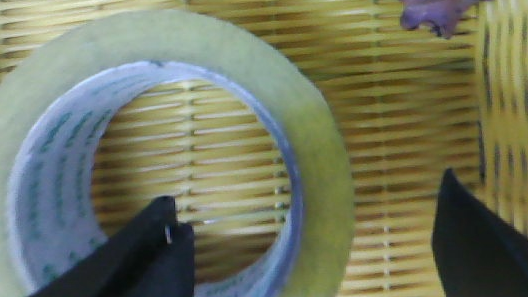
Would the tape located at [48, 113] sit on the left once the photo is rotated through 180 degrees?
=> no
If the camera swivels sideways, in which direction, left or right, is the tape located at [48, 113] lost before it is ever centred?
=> right
